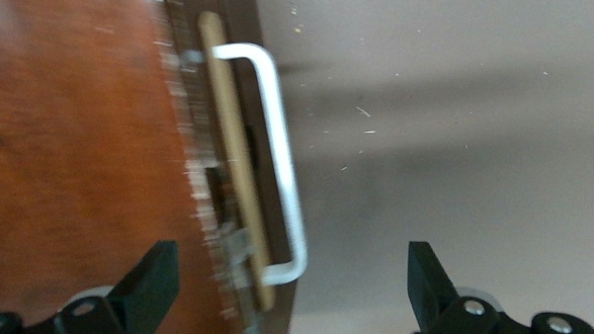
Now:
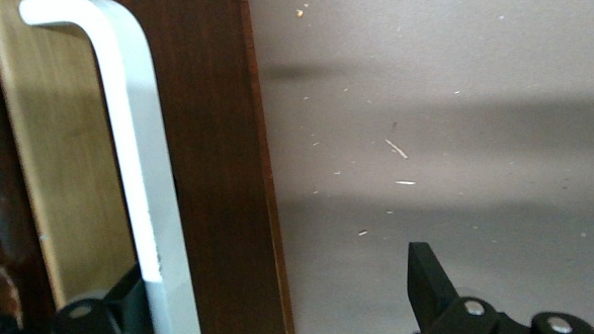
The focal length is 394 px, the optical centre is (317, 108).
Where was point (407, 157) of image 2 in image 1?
[370, 116]
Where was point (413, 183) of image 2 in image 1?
[374, 132]
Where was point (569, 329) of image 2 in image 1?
on the gripper
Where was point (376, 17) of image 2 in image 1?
[348, 32]
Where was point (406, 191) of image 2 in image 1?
[370, 137]
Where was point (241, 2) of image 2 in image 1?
[258, 25]
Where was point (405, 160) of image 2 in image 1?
[369, 118]
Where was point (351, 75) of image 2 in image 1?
[333, 68]
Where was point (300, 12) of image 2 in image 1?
[297, 30]
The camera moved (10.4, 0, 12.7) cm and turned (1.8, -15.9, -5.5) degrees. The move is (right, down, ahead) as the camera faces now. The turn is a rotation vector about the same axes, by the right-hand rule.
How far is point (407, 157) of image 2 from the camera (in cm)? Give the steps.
Same point in image 1: (370, 116)
Lens distortion: small
Corrected for the turn = (370, 116) rotated by (-1.8, 15.9, 5.5) degrees = (487, 141)
Parallax in x = 487 - 407 = 80 px
Pixels from centre = 487 - 317 = 170 px
Depth = (focal length * move right - pixels from centre * move ahead) / parallax = (394 * 10.4 - 170 * 12.7) / 80 = (4097.6 - 2159) / 80 = 1938.6 / 80 = 24.2 cm
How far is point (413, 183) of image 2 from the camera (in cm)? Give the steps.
Same point in image 1: (374, 132)
Lens distortion: small
Corrected for the turn = (374, 132) rotated by (-1.8, 15.9, 5.5) degrees = (490, 158)
Parallax in x = 490 - 413 = 77 px
Pixels from centre = 490 - 317 = 173 px
Depth = (focal length * move right - pixels from centre * move ahead) / parallax = (394 * 10.4 - 173 * 12.7) / 77 = (4097.6 - 2197.1) / 77 = 1900.5 / 77 = 24.7 cm
